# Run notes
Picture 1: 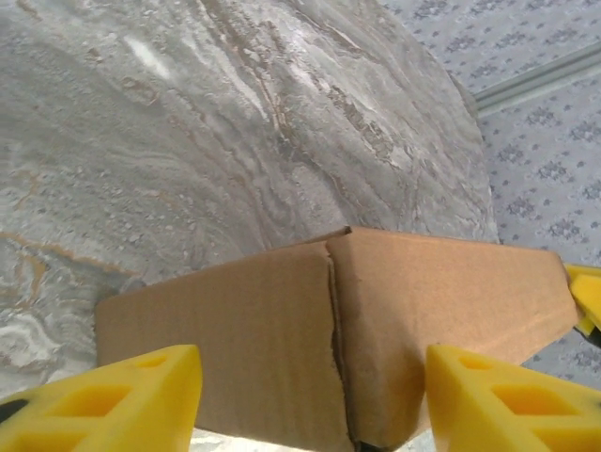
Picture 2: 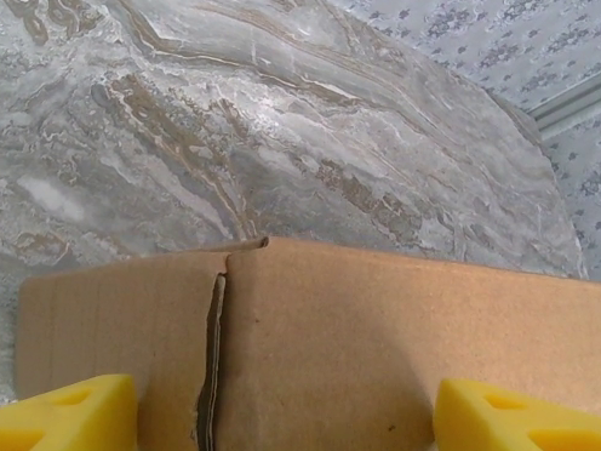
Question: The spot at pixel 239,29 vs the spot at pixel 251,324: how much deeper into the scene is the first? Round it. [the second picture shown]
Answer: Approximately 29 centimetres

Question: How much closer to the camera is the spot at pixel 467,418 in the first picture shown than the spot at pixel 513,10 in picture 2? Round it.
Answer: 48 centimetres

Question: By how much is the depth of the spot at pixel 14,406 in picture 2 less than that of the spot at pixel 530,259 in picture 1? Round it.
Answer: 14 centimetres

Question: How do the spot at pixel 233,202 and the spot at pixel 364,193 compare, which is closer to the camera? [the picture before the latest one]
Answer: The spot at pixel 233,202

